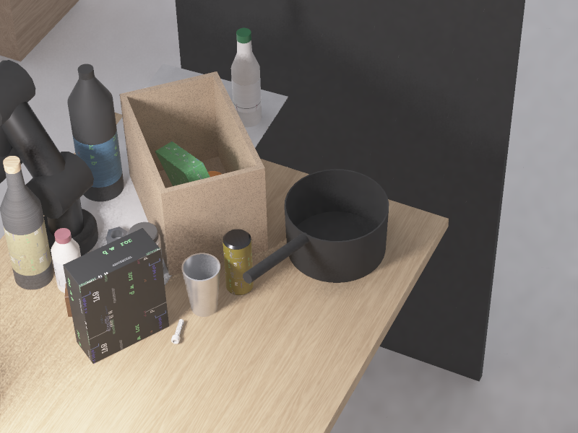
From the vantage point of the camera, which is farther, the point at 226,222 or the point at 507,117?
the point at 507,117

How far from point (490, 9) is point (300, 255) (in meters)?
0.641

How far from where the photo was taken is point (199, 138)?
3102mm

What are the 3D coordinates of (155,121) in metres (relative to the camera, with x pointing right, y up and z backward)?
(-0.267, 0.190, -3.031)

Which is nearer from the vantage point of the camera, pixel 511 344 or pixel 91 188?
pixel 91 188

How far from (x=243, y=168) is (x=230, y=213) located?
4.68 inches

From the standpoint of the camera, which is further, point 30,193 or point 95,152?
point 95,152

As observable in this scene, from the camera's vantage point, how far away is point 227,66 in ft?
11.458

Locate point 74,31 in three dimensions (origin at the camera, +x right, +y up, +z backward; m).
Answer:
(-0.691, 0.598, -4.885)

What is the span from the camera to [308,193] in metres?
2.979

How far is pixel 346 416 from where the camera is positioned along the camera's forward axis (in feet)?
12.356

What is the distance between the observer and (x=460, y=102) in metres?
3.244

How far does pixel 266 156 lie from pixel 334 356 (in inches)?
37.74

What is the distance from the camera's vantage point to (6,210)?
2.772 meters

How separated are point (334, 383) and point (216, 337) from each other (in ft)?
0.803

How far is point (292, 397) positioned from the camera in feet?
8.882

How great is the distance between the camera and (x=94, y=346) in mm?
2740
